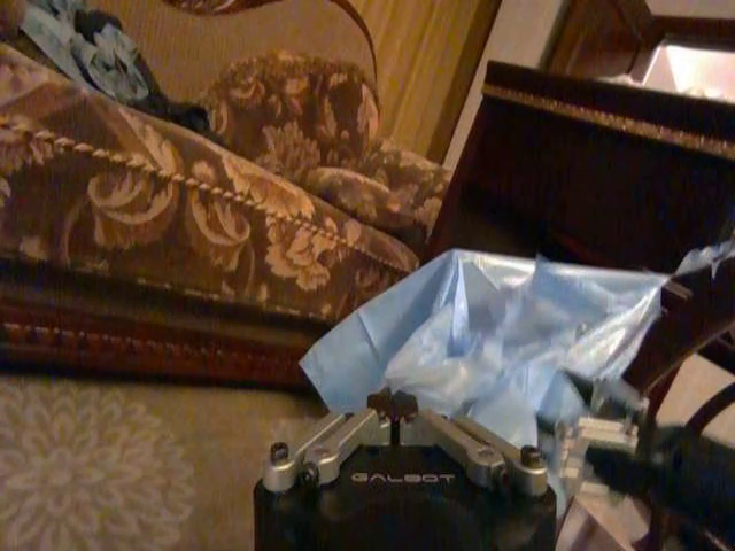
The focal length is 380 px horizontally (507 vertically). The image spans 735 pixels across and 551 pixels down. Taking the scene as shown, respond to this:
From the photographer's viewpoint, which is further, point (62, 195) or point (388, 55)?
point (388, 55)

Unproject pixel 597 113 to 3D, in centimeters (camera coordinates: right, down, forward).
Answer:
(33.3, -18.5, 54.9)

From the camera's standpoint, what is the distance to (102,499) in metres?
0.661

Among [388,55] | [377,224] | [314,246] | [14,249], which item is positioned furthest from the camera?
[388,55]

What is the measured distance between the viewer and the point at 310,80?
150.2 centimetres

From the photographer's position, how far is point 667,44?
8.374ft

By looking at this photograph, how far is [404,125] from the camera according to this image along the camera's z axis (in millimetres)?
3037

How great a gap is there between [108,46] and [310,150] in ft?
2.264

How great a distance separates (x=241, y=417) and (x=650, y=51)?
3.186 meters

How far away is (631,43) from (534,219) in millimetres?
2775

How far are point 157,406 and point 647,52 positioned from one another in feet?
10.914

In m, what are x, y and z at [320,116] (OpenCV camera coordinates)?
(-0.212, -0.508, 1.544)

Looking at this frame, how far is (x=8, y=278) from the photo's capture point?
0.648 m

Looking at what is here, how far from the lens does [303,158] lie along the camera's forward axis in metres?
1.499

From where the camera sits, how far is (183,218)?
718 mm

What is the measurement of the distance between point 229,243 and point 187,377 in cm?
36.1

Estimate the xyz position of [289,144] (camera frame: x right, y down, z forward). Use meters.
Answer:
(-0.319, -0.397, 1.449)

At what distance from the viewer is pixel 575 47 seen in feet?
7.728

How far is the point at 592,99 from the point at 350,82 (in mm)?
1239

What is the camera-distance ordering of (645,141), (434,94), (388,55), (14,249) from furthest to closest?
1. (434,94)
2. (388,55)
3. (14,249)
4. (645,141)

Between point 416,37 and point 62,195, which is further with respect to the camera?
point 416,37

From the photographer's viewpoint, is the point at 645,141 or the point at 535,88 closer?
the point at 645,141

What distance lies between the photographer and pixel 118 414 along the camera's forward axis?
805mm
